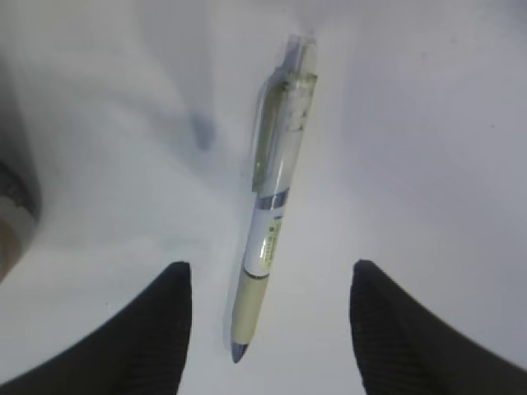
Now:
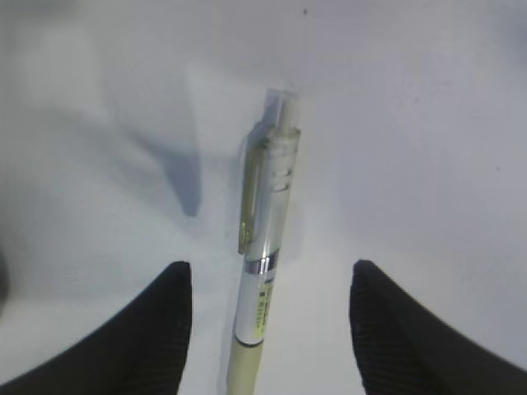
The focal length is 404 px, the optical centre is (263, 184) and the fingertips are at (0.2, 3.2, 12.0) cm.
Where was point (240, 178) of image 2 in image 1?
[258, 122]
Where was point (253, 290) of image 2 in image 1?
[263, 225]
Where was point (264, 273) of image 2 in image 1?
[275, 209]
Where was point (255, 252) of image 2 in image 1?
[268, 188]
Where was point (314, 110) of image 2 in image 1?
[330, 58]
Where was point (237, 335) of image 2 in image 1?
[246, 267]
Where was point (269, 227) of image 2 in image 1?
[282, 165]
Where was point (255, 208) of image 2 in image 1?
[270, 148]
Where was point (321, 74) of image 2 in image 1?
[339, 23]
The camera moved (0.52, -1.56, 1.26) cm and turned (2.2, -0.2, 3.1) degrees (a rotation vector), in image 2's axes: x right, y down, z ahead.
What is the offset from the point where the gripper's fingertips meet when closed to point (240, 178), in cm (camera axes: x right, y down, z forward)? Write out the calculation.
Same point in image 1: (258, 122)
Lens distortion: small
With the camera's turn undone = (258, 122) rotated by (-2.2, 0.2, -3.1) degrees = (257, 138)
Parallax in y = 138 - 178 = -40 px
Pixels from centre = 138 - 184 = -46 px
Depth = (focal length * move down - pixels from centre * move ahead) / parallax = (404 * (-1.56) - (-46) * 1.26) / (-40) = (-630.24 - (-57.96)) / (-40) = -572.28 / (-40) = 14.3 cm
Right of the camera = (x - centre x) * depth / focal length = (240 - 263) * 14.3 / 404 = -0.8 cm
Down from the camera = (y - centre y) * depth / focal length = (178 - 184) * 14.3 / 404 = -0.2 cm
Offset = (right, down, depth) - fingertips = (-0.8, -0.2, 14.3) - (0.2, 3.2, 12.0) = (-1.0, -3.4, 2.3) cm
Between the fingers? no
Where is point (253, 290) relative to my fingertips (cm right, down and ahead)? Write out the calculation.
Same point in image 1: (263, 225)
Lens distortion: small
With the camera's turn undone = (263, 225) rotated by (-2.2, 0.2, -3.1) degrees = (267, 241)
Parallax in y = 241 - 290 = -49 px
Pixels from centre = 241 - 184 = 57 px
Depth = (focal length * move down - pixels from centre * move ahead) / parallax = (404 * (-1.56) - 57 * 1.26) / (-49) = (-630.24 - 71.82) / (-49) = -702.06 / (-49) = 14.3 cm
Right of the camera = (x - centre x) * depth / focal length = (253 - 263) * 14.3 / 404 = -0.4 cm
Down from the camera = (y - centre y) * depth / focal length = (290 - 184) * 14.3 / 404 = 3.8 cm
Offset = (right, down, depth) - fingertips = (-0.4, 3.8, 14.3) - (0.2, 3.2, 12.0) = (-0.6, 0.6, 2.3) cm
Between the fingers? no
